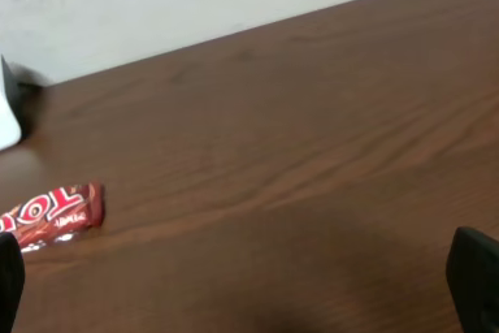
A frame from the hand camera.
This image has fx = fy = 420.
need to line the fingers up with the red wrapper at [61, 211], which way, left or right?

left

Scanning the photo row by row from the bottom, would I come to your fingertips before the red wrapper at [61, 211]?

yes

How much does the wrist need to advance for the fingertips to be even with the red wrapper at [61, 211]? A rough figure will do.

about 8 in

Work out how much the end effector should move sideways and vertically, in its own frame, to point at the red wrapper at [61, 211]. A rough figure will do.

5 in to the left; 5 in down

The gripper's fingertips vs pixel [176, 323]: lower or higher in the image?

higher

